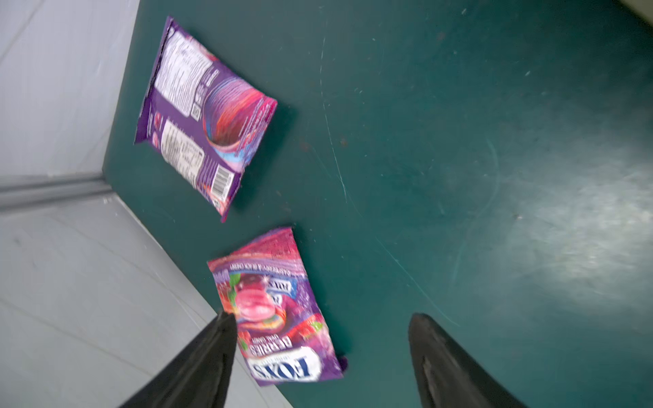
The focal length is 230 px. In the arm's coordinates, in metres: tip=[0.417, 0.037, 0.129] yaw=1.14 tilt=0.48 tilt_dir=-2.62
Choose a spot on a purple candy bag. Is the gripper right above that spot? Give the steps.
Purple candy bag: pixel (205, 118)
Going straight down, the gripper lands at: (376, 232)
Error right in the picture: about -0.163 m
Error up in the picture: about 0.097 m
Picture right, in the arm's axes = (cos(yaw), sin(yaw)) = (cos(1.14), sin(1.14)) = (0.418, 0.909)
Picture up, in the arm's axes = (-sin(yaw), cos(yaw)) = (-0.909, 0.418)
Move = error right * picture right + error up * picture up = -0.163 * (0.418, 0.909) + 0.097 * (-0.909, 0.418) = (-0.156, -0.108) m
New position = tip + move = (0.417, 0.037) + (-0.156, -0.108) = (0.261, -0.071) m
Distance to move = sqrt((-0.156)^2 + (-0.108)^2) = 0.190 m
Lined up (within 0.02 m)? 0.190 >= 0.02, so no
